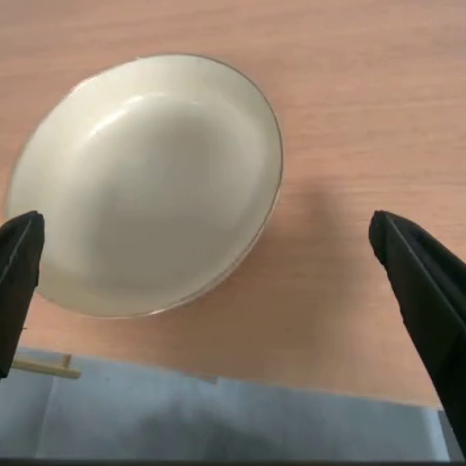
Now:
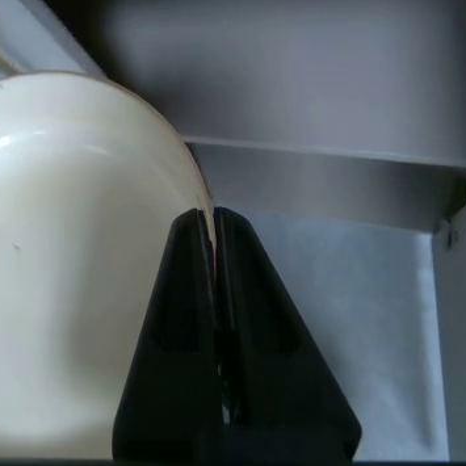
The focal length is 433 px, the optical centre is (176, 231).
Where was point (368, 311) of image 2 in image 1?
out of view
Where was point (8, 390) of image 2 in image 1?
out of view
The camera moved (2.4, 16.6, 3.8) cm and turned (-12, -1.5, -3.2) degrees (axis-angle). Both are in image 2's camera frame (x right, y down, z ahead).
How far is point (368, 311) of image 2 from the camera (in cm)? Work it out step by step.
In image 1: out of view, so can't triangulate
Depth by eye ≈ 81.2 cm
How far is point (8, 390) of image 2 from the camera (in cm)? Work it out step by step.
In image 1: out of view, so can't triangulate
Depth by eye ≈ 14.7 cm
